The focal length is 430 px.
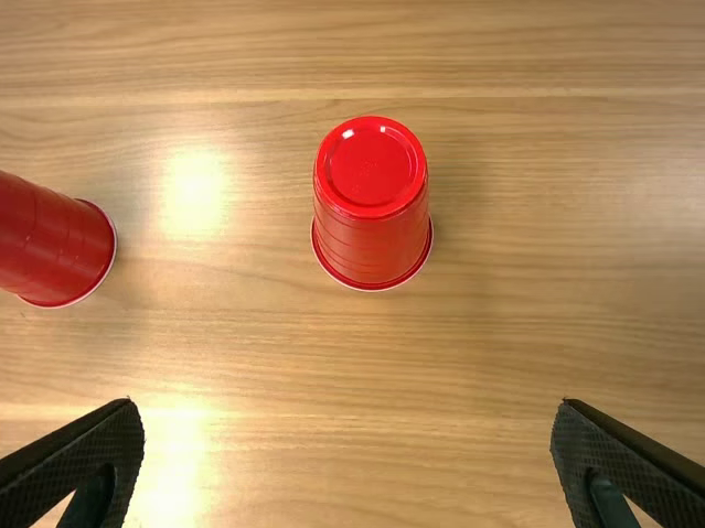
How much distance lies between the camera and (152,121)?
1.242ft

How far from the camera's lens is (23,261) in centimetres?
28.6

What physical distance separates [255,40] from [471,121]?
212 mm

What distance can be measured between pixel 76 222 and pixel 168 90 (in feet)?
0.49

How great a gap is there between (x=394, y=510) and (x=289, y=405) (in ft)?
0.33

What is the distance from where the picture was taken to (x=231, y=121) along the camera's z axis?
0.37 meters

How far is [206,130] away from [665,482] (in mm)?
386

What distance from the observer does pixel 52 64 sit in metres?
0.40

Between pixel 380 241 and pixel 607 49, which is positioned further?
pixel 607 49

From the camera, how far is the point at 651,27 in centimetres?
37.4

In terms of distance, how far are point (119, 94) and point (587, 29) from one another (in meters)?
0.42

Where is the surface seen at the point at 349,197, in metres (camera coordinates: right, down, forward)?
(-0.002, -0.036, 0.232)

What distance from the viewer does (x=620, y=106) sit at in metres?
0.36

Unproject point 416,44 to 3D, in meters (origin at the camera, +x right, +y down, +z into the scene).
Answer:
(0.057, -0.197, 0.383)

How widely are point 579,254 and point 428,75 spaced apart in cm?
19.6

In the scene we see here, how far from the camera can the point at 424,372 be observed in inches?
12.31

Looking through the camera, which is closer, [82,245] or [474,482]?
[474,482]

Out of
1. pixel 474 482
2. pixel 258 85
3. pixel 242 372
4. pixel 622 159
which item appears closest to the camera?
pixel 474 482

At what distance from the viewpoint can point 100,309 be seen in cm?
33.8

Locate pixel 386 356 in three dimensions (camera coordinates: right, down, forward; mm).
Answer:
(25, 68, 317)

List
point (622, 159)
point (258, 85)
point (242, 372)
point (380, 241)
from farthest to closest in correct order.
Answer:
point (258, 85) > point (622, 159) > point (242, 372) > point (380, 241)

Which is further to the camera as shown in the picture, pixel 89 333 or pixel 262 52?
pixel 262 52

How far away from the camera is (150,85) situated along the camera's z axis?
0.39 m
